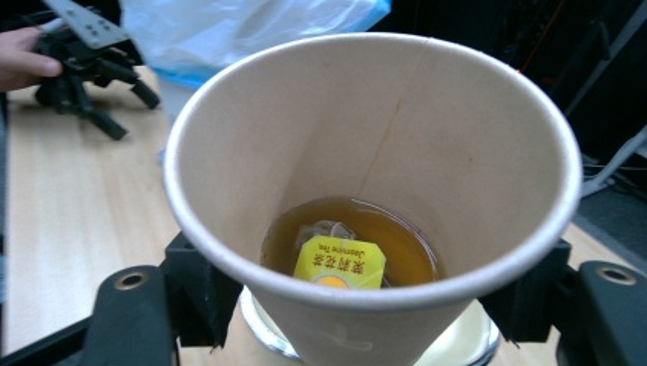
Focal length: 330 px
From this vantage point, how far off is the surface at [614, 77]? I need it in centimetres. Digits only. 165.3
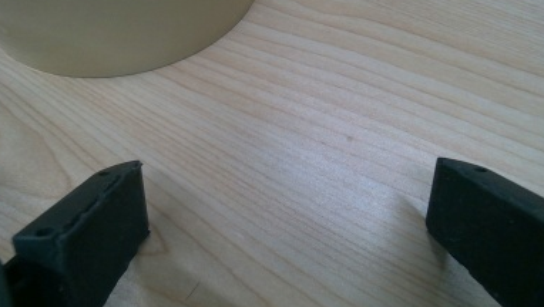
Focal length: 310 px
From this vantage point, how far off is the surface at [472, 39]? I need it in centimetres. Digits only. 13.7
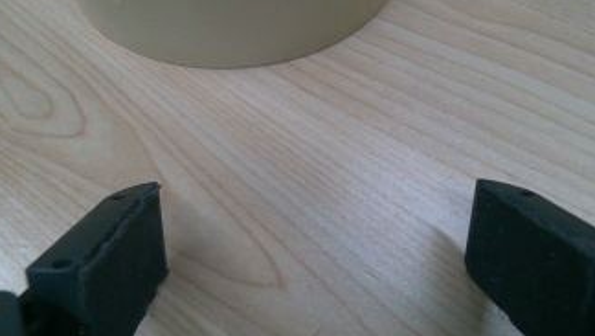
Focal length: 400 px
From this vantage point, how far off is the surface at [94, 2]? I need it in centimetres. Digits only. 12.4
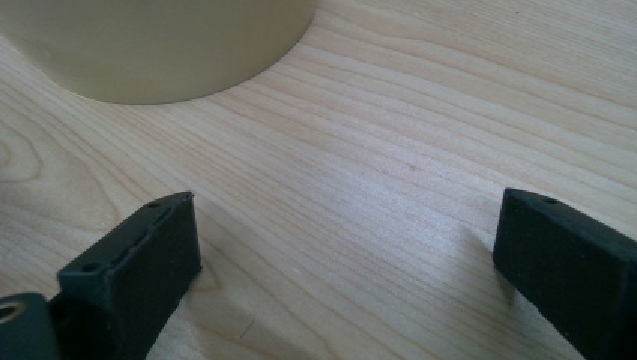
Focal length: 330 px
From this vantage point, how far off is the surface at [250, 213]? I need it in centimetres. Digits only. 10.4
